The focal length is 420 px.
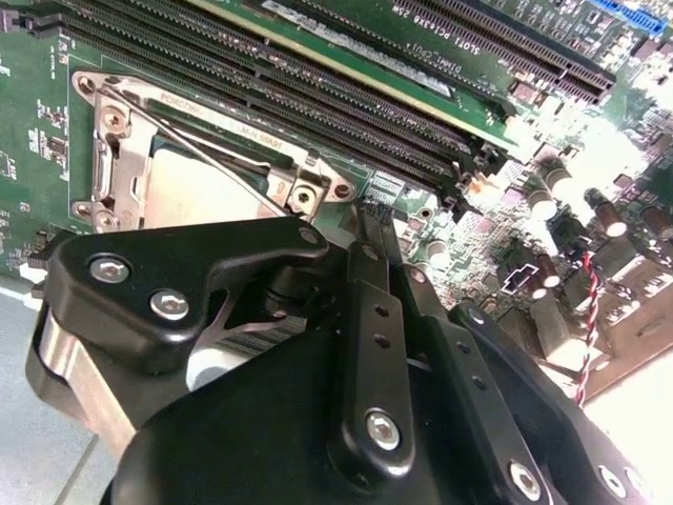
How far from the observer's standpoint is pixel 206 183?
0.15m

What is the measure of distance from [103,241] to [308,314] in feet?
0.18

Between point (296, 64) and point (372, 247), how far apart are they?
0.197 ft

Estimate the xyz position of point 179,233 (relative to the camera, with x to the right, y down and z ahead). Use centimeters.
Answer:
(-3.5, -0.4, 9.3)

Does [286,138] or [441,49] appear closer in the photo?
[441,49]

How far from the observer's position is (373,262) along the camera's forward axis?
12.1cm

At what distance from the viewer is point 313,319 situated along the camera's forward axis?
0.11 meters

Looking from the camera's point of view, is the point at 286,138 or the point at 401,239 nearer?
the point at 286,138

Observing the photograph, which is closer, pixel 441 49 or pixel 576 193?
pixel 441 49

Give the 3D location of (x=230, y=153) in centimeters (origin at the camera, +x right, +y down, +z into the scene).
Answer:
(-3.6, -3.3, 14.4)

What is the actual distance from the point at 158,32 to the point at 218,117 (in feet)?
0.10

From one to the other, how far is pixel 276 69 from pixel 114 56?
0.05m

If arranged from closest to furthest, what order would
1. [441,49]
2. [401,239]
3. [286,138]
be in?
[441,49] → [286,138] → [401,239]

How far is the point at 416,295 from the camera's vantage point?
0.382ft

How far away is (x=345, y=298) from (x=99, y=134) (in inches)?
4.31

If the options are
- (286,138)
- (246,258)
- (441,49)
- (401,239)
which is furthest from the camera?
(401,239)

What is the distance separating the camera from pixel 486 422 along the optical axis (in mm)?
73

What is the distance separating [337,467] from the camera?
0.06m

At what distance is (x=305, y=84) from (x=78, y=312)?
0.09 metres

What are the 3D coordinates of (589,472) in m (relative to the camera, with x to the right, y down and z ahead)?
(0.049, 0.043, 0.079)

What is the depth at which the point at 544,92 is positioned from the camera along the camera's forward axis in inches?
4.94

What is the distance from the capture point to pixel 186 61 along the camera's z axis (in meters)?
0.13

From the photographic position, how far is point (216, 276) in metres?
0.09
